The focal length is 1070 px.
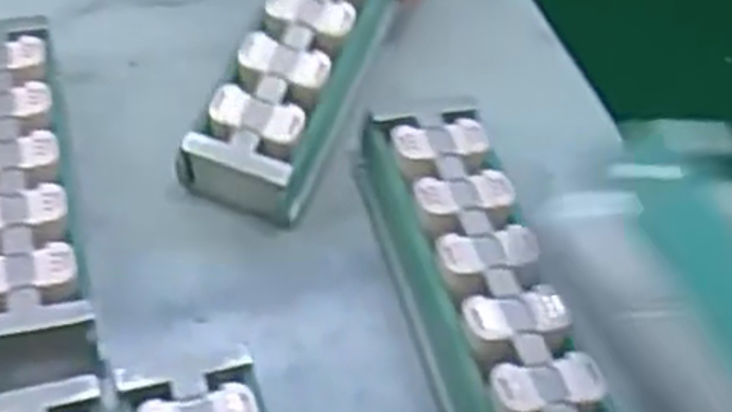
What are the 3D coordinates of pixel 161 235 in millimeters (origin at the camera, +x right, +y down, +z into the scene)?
(-98, 14, 509)

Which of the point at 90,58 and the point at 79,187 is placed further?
the point at 90,58

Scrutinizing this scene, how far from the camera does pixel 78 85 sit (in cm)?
56.5

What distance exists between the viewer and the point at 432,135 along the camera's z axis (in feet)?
1.68

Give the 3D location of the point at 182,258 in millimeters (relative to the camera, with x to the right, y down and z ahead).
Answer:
(-87, 25, 503)

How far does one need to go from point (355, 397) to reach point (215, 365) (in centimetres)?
7.8

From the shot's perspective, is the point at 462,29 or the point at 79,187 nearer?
the point at 79,187

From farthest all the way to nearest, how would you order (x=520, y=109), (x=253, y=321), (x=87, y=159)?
(x=520, y=109)
(x=87, y=159)
(x=253, y=321)

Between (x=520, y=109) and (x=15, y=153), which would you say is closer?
(x=15, y=153)

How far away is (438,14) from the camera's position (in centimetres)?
63.7

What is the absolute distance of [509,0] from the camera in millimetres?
657

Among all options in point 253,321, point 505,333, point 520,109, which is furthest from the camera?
point 520,109

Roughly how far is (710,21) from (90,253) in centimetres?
69.6

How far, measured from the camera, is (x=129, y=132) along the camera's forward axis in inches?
21.64

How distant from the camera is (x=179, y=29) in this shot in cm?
60.4

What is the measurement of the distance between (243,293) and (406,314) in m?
0.08

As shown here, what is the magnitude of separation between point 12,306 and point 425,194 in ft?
0.60

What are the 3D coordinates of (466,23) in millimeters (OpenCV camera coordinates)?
(59, -108, 634)

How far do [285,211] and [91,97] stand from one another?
0.14 metres

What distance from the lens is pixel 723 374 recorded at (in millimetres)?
261

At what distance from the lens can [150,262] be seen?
1.628 ft

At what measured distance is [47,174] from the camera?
466 millimetres

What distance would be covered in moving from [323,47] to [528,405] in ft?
0.67
